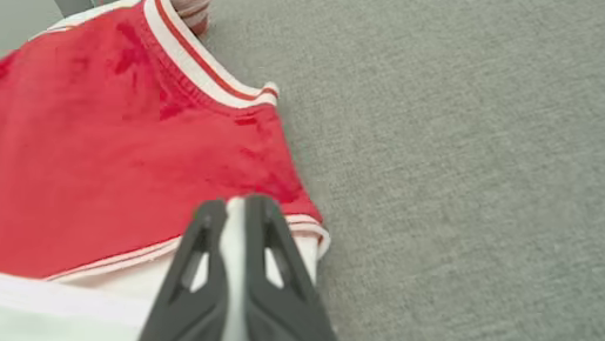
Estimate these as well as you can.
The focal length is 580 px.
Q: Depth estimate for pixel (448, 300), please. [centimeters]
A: 17.1cm
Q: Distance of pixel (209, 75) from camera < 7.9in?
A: no
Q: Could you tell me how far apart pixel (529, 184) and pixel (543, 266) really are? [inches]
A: 1.2in
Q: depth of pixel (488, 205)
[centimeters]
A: 19.1cm
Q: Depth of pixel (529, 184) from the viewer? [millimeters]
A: 194mm
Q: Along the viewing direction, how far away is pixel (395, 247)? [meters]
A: 0.187m
